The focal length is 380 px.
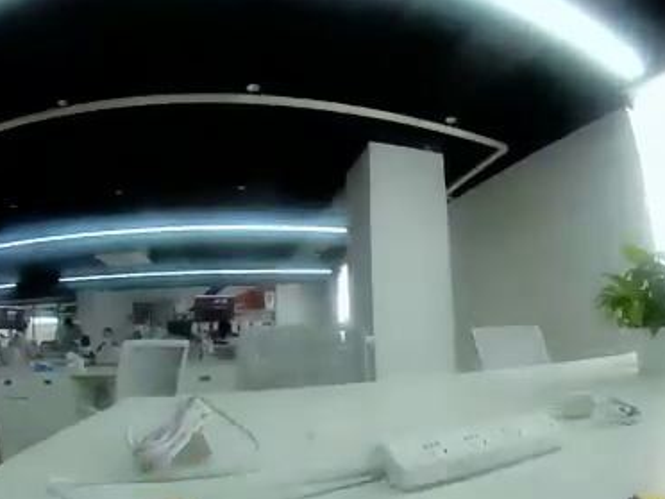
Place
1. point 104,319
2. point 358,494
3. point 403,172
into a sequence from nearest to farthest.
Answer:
1. point 358,494
2. point 403,172
3. point 104,319

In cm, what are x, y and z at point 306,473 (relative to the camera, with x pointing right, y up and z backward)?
(-3.2, -20.9, -31.6)

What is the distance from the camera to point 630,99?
6.036 ft

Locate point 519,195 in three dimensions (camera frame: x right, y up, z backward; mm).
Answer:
(1528, 508, -2891)

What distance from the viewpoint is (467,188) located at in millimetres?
3612

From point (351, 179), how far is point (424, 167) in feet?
2.18

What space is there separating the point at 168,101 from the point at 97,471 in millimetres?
2791

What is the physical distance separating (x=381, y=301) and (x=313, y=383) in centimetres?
166.5

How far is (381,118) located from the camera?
9.388 feet

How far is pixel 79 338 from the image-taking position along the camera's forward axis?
156.05 inches

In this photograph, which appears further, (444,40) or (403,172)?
(403,172)

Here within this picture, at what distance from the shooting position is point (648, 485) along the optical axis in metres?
0.17

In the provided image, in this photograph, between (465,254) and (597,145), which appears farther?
(465,254)

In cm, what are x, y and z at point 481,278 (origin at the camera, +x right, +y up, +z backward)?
(136.1, -23.7, -327.5)

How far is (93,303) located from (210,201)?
203.0cm

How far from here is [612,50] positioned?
1635 mm

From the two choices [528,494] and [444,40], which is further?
[444,40]

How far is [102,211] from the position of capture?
3946 mm

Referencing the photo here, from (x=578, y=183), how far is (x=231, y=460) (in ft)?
9.10

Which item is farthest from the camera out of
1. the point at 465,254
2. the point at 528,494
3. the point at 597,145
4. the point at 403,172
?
the point at 465,254

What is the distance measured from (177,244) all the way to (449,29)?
3.83 m

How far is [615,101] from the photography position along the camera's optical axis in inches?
76.01

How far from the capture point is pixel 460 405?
1.920 feet
